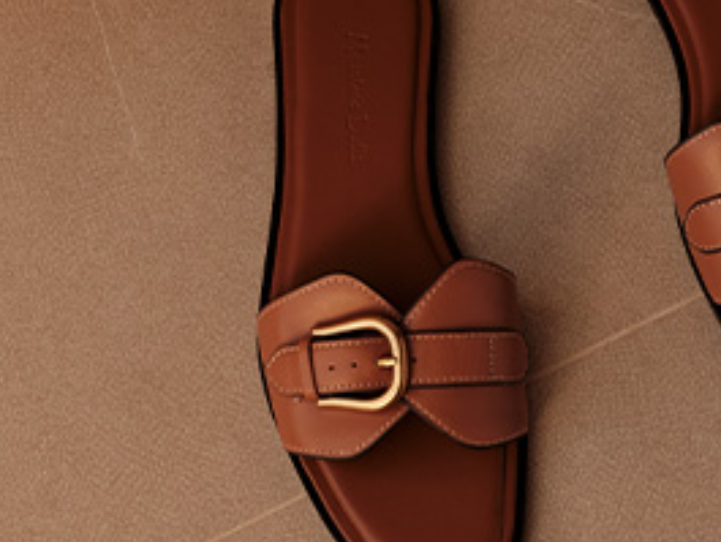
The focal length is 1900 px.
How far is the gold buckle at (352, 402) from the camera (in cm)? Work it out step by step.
Endpoints: (364, 315), (364, 413)
Physical size: about 5.3 cm
Apparent size = 413 - 315 = 98 px
Depth = focal length * physical size / apparent size = 1900 * 5.3 / 98 = 102.8 cm
